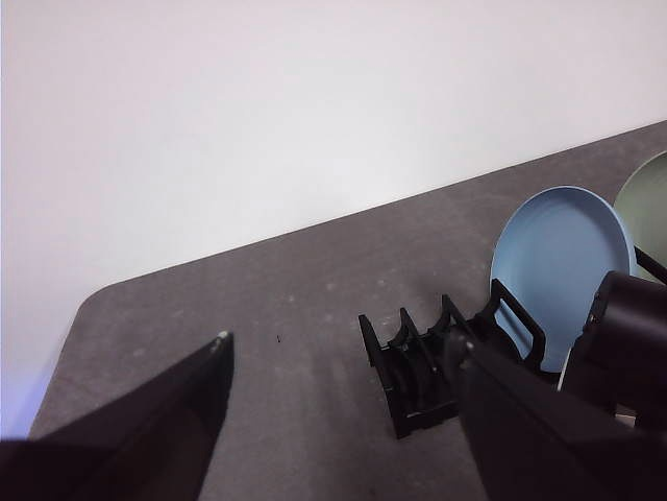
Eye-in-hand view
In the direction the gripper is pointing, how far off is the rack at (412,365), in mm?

356

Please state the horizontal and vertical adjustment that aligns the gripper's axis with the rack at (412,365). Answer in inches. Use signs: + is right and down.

+3.2, +9.7

